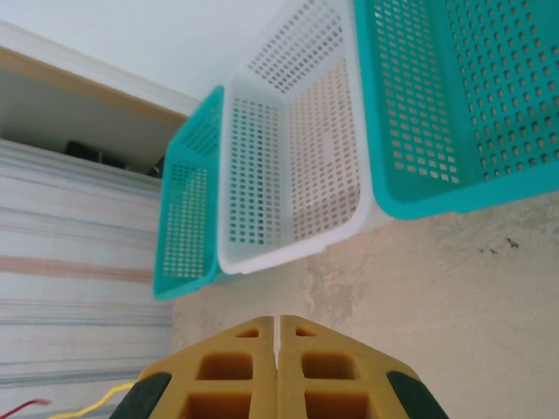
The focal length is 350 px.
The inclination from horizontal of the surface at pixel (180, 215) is 80°.
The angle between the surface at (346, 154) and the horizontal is 0°.
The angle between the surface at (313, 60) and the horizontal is 73°.
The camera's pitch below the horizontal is 35°.
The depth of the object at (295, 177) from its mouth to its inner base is 3.9 in.
